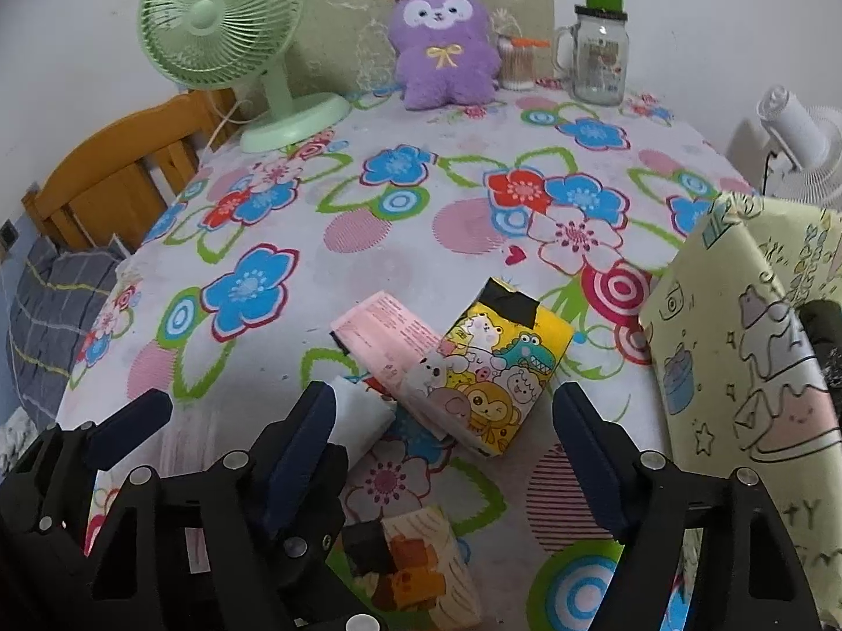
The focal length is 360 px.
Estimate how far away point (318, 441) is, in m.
0.091
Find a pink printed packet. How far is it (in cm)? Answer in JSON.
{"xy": [388, 340], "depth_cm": 18.6}
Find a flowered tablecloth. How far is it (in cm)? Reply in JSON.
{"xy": [388, 256], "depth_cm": 24.1}
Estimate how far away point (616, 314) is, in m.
0.191
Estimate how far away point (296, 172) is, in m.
0.345
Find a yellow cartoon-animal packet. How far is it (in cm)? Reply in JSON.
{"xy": [498, 366], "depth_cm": 14.8}
